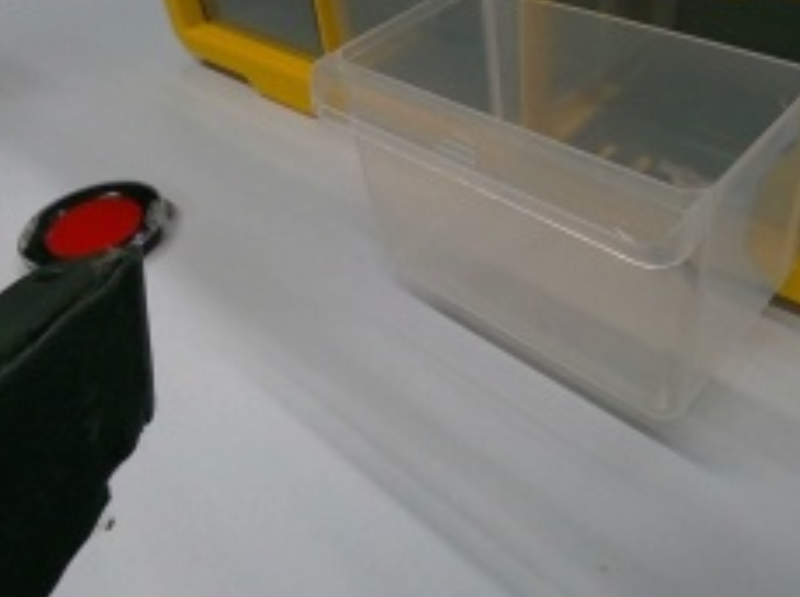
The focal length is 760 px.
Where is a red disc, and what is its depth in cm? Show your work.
Pixel: (103, 221)
Edges: (45, 242), (142, 210)
Size in pixels = √((142 − 45)² + (242 − 210)²) = 102 px
True size ≈ 4.1 cm
Distance = focal length × true size / size in pixels = 760 × 4.1 / 102 = 30.5 cm
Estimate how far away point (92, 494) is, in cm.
7.8
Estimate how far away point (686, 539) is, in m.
0.198
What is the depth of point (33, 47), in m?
0.520
